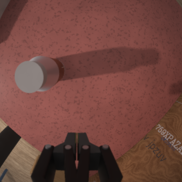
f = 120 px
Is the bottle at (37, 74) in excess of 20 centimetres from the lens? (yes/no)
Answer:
no
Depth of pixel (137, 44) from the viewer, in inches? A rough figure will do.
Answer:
8 inches from the camera.
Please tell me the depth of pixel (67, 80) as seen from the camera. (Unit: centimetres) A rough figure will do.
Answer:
I'd estimate 21 centimetres.
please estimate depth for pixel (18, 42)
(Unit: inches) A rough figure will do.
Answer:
Maybe 7 inches.
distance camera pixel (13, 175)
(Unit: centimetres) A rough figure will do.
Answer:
123 centimetres or so.
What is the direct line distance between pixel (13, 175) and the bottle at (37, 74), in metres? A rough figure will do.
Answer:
About 2.10 metres, straight-line.
